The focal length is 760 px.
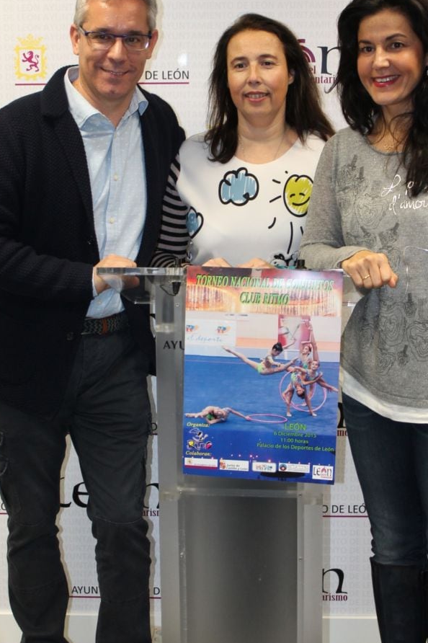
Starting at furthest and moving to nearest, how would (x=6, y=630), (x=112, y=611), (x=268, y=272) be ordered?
1. (x=6, y=630)
2. (x=112, y=611)
3. (x=268, y=272)

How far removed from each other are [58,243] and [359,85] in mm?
799

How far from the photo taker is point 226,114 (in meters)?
1.91

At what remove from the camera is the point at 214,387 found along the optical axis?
1.42 metres

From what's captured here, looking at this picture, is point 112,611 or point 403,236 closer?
point 403,236

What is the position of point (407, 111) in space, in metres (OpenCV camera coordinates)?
(0.42, -0.45, 1.61)

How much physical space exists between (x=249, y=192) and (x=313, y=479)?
0.72m

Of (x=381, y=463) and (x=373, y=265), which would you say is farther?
(x=381, y=463)

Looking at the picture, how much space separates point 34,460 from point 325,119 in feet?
3.70

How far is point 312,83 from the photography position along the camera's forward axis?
1.88 meters

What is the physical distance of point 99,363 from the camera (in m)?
1.90

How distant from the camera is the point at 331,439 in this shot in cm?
139

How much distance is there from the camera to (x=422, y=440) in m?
1.59

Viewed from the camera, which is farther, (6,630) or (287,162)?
(6,630)

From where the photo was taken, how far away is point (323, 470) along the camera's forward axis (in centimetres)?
140

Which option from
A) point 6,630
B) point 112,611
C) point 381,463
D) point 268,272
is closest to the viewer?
point 268,272

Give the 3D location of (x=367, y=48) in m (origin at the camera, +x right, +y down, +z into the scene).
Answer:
(0.33, -0.58, 1.59)

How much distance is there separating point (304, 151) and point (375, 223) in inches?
14.3

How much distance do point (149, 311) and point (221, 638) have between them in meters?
0.81

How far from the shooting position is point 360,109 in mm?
1686

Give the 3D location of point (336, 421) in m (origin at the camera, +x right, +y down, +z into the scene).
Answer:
(0.22, 0.18, 1.39)

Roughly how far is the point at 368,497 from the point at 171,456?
485 mm

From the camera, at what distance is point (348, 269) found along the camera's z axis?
143 cm
